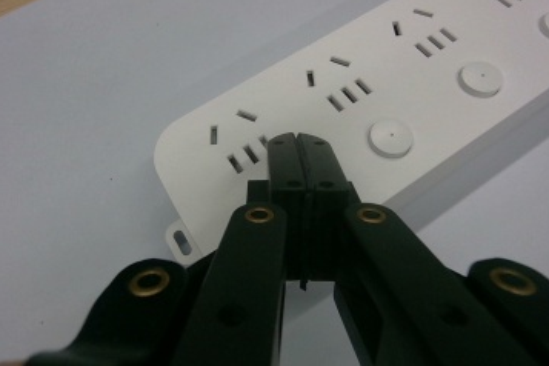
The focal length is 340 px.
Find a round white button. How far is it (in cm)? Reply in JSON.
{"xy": [480, 76], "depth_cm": 11.9}
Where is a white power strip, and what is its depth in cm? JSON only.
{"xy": [428, 77], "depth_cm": 12.2}
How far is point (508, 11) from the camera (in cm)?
13.2
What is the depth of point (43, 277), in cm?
13.5
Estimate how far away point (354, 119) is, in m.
0.117
